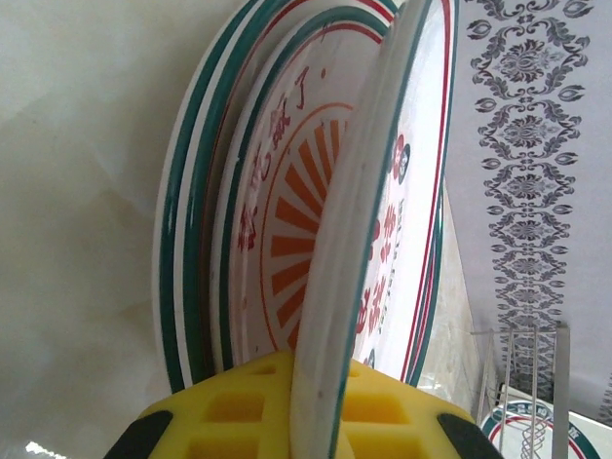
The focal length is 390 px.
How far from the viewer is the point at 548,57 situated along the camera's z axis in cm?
26.0

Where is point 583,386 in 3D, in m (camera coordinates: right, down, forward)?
(0.414, 0.234, 0.569)

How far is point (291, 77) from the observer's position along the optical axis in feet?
0.35

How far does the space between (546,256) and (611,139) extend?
150 mm

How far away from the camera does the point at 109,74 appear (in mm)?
92

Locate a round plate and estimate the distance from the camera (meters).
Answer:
(362, 220), 0.059 meters

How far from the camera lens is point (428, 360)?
13.75 inches

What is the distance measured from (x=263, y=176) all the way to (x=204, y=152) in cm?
2.5

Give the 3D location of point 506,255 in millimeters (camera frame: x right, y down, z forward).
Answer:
(219, 29, 420)

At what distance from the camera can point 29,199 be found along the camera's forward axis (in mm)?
78

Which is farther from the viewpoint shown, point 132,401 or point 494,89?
point 494,89

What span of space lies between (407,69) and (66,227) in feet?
0.26

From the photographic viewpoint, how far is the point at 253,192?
9.7 centimetres

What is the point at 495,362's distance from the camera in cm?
60.5

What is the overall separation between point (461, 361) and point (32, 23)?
52.9cm

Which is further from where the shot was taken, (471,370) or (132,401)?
(471,370)

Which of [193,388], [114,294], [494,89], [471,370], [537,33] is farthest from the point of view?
[471,370]

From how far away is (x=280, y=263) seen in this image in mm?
113
